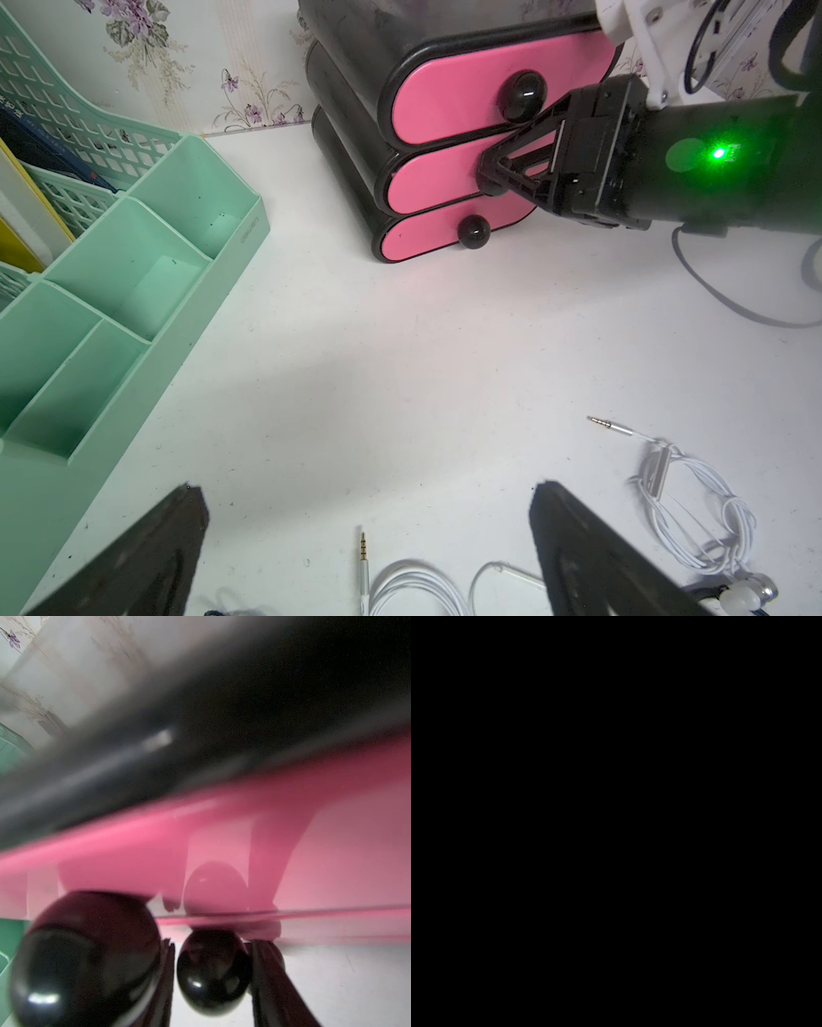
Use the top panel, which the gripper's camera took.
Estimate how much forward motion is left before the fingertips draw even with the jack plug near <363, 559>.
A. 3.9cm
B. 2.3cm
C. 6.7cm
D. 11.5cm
C
